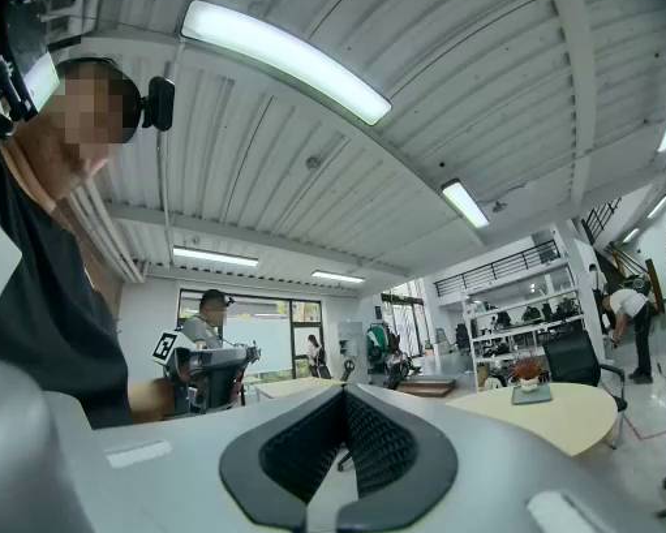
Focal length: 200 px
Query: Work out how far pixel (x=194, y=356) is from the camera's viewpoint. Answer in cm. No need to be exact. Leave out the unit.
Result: 27
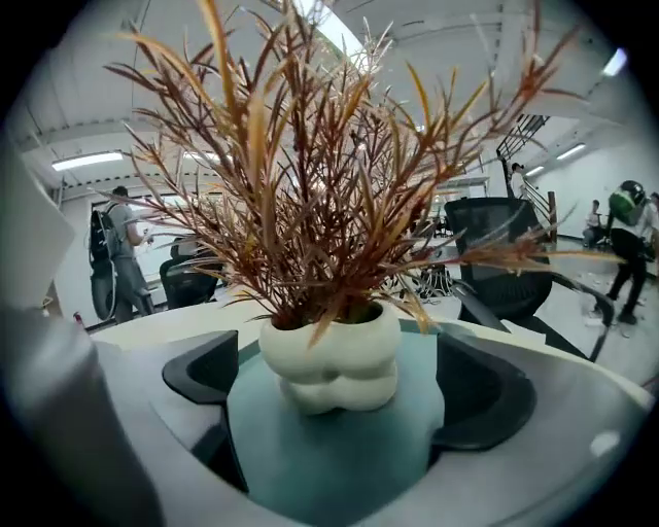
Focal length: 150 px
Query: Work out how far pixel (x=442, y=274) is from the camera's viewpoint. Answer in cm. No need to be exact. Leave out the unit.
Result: 156
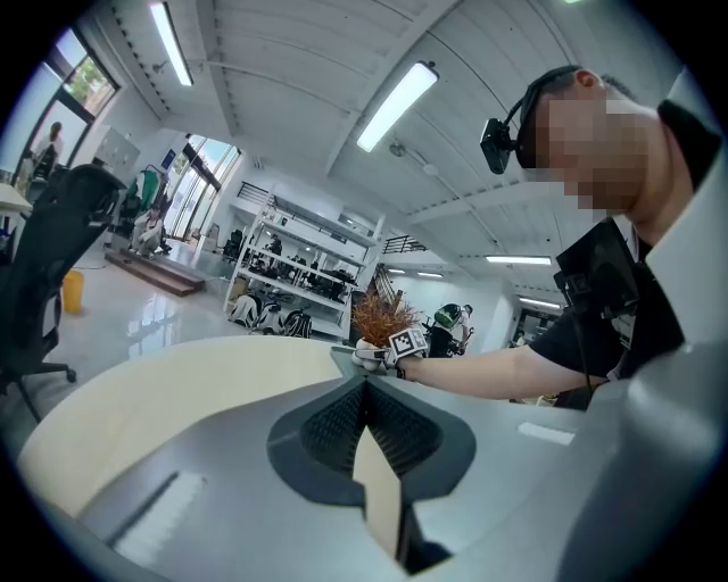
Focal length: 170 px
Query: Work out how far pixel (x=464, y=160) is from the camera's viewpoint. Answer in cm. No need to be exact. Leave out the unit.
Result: 161
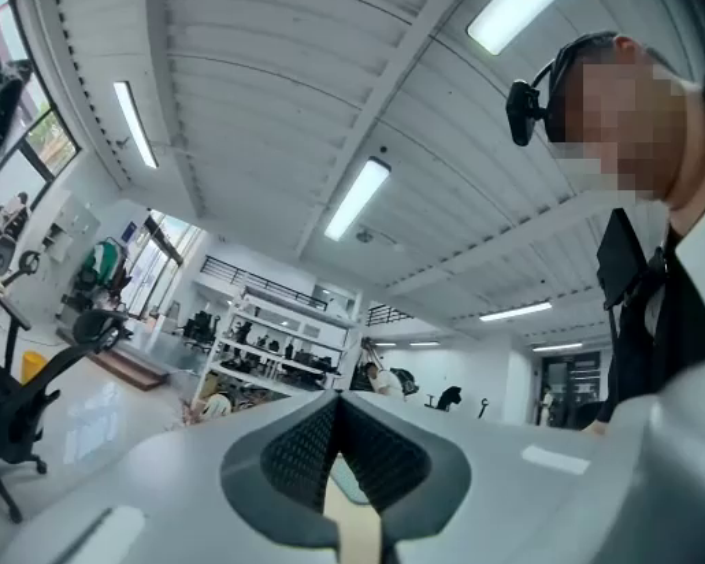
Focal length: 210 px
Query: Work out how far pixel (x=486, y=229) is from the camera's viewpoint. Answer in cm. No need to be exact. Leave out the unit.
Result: 213
